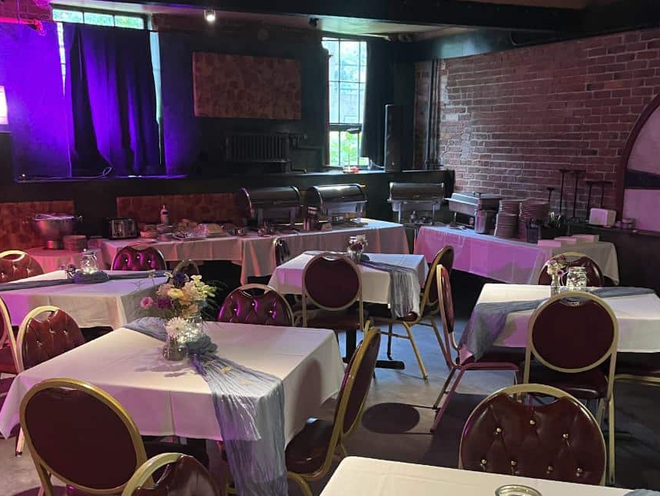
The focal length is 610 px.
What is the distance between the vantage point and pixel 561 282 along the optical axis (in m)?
3.42

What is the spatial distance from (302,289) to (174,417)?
173 cm

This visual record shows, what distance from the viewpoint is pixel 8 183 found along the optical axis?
15.7 ft

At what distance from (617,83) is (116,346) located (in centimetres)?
462

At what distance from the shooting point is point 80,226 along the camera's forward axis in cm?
508

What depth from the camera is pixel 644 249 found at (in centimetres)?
457

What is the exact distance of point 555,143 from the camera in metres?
5.75

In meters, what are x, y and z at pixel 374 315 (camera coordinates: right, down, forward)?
(0.29, 0.44, 3.99)

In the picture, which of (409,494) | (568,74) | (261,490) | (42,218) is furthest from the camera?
(568,74)

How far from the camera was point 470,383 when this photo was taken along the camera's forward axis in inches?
153

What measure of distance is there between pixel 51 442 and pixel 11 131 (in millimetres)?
4698

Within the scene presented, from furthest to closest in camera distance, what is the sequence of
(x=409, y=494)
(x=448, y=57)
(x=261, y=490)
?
1. (x=448, y=57)
2. (x=261, y=490)
3. (x=409, y=494)

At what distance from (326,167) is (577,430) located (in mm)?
6096

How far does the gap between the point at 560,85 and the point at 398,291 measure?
10.0 feet

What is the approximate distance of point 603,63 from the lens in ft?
17.3

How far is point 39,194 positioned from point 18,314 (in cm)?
179

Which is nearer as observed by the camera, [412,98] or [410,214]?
[410,214]

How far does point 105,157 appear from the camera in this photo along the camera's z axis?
6.24 m

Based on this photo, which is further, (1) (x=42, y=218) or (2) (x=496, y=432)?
(1) (x=42, y=218)

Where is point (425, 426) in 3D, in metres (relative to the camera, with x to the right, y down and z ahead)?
(0.51, 0.96, 3.28)

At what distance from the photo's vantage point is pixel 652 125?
493cm

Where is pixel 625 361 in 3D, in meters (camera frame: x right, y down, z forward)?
(1.49, 0.57, 3.05)
